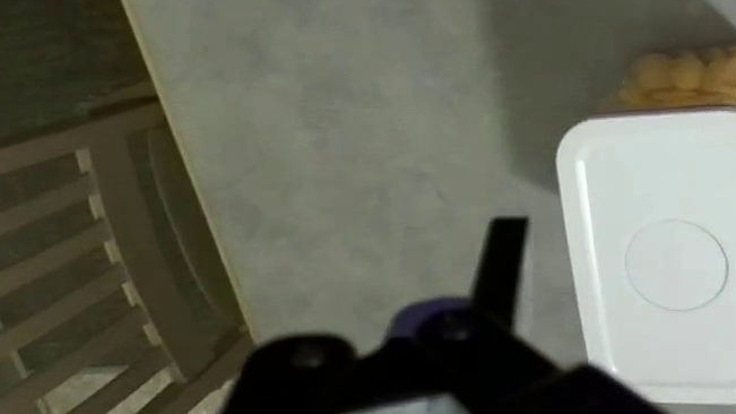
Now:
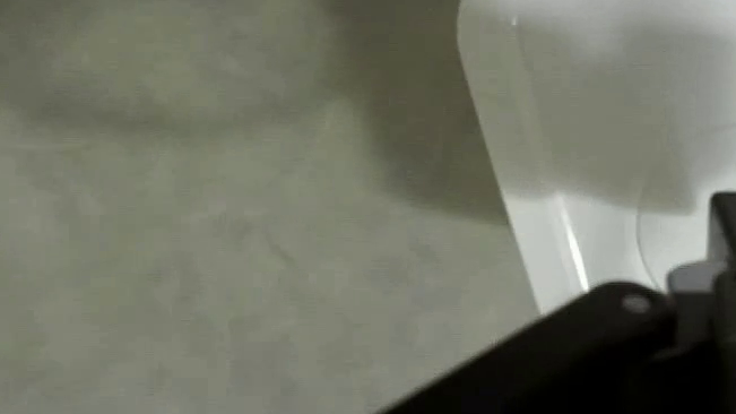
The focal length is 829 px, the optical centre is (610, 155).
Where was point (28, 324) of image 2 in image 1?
[288, 203]
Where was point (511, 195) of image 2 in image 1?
[570, 231]
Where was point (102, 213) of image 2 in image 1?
[341, 150]
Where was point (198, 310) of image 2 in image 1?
[386, 217]
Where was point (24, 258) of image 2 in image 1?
[292, 166]
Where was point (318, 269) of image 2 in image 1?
[460, 208]
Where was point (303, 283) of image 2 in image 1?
[450, 214]
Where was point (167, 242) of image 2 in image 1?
[376, 174]
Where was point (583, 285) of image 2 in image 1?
[596, 278]
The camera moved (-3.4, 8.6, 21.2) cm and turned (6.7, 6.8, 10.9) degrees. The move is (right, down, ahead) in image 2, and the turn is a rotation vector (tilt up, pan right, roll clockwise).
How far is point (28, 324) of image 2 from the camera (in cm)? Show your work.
In image 1: (288, 203)
Lens distortion: small
With the camera's turn undone = (288, 203) rotated by (-6.7, -6.8, -10.9) degrees = (188, 381)
Disparity in x = 188 - 28 = 160 px
Pixels from centre = 188 - 610 = -422 px
Depth = (focal length × move right - pixels from centre × move ahead) / disparity = (829 × (-3.4) - (-422) × 21.2) / 160 = (-2818.6 - (-8946.4)) / 160 = 6127.8 / 160 = 38.3 cm
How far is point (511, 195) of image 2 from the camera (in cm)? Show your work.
In image 1: (570, 231)
Lens distortion: small
With the camera's turn undone = (570, 231) rotated by (-6.7, -6.8, -10.9) degrees = (494, 347)
Disparity in y = 347 - 195 = 152 px
Pixels from centre = 347 - 155 = 192 px
Depth = (focal length × move down - pixels from centre × move ahead) / disparity = (829 × 8.6 - 192 × 21.2) / 152 = (7129.4 - 4070.4) / 152 = 3059 / 152 = 20.1 cm
